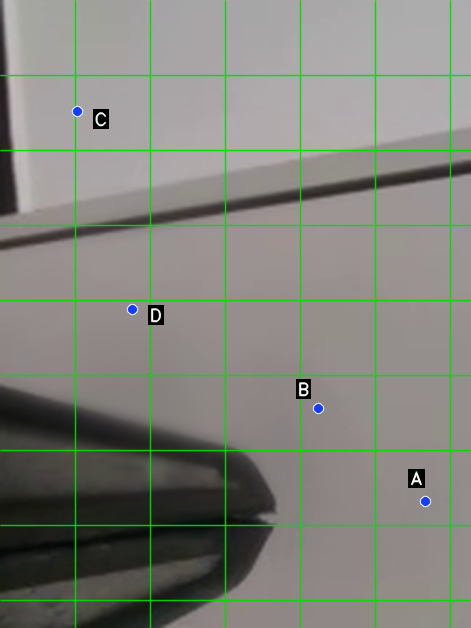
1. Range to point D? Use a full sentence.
The distance between the lens and point D is 319 mm.
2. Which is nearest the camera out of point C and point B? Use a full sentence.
Between point C and point B, the lens is nearest to point B.
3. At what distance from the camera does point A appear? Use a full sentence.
Point A lies at roughly 264 mm from the camera.
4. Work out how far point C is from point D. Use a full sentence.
Point C and point D sit about 420 mm from each other.
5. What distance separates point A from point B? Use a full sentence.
Between point A and point B, the distance is 42 mm.
